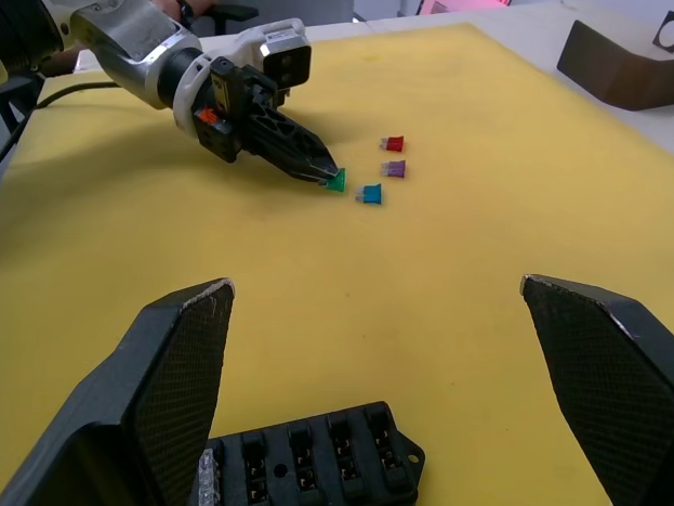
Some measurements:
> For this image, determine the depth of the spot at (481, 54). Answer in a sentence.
From the viewpoint of this photo, the spot at (481, 54) is 21.1 inches away.
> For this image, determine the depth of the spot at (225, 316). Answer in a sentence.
From the viewpoint of this photo, the spot at (225, 316) is 3.9 inches away.
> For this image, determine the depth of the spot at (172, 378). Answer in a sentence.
From the viewpoint of this photo, the spot at (172, 378) is 2.7 inches away.
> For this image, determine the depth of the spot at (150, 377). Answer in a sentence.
From the viewpoint of this photo, the spot at (150, 377) is 2.4 inches away.
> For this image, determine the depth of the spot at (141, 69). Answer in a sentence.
From the viewpoint of this photo, the spot at (141, 69) is 12.2 inches away.
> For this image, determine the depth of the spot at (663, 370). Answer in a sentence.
From the viewpoint of this photo, the spot at (663, 370) is 2.4 inches away.
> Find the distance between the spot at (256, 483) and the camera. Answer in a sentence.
Measured from the camera, the spot at (256, 483) is 5.9 inches away.
